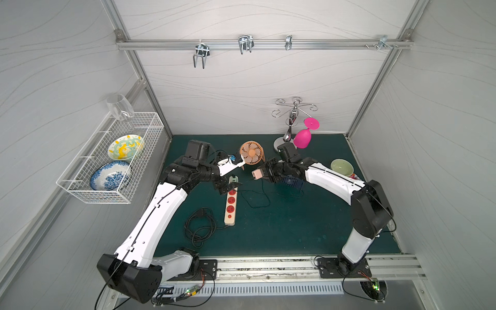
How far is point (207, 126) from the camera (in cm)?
122.3
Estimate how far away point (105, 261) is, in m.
0.381
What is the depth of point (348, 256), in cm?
64.0
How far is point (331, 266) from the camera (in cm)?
75.4
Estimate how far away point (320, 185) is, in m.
0.619
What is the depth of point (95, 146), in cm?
64.4
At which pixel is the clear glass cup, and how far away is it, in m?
(117, 103), 0.647 m
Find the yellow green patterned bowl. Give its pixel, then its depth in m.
(126, 148), 0.725 m
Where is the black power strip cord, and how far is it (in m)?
(206, 226), 0.840 m
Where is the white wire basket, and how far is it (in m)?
(111, 166), 0.641 m
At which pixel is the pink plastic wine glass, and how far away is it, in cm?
(302, 138), 99.9 cm
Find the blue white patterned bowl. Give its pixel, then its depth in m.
(111, 175), 0.645 m
